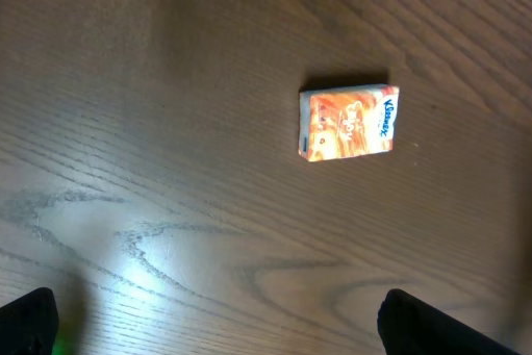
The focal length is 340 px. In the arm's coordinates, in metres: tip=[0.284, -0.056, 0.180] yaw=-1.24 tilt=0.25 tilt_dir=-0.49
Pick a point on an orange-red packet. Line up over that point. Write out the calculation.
Orange-red packet: at (347, 115)
Spot straight below the gripper: (171, 164)
Offset right in the image ~ 0.132 m
Offset up in the image ~ 0.042 m
Image right, in the arm's axes = (cos(yaw), sin(yaw)) = (cos(-1.24), sin(-1.24)) = (0.325, -0.946)
Image up, in the arm's axes = (-sin(yaw), cos(yaw)) = (0.946, 0.325)
Move = offset right * image right + offset up * image up = 0.132 * (0.325, -0.946) + 0.042 * (0.946, 0.325) = (0.083, -0.111) m
Target = tip + move = (0.284, -0.056) + (0.083, -0.111) = (0.367, -0.167) m
Length of the move = sqrt(0.083**2 + (-0.111)**2) = 0.139 m
Lined up before the move (within 0.02 m)? 0.139 >= 0.02, so no
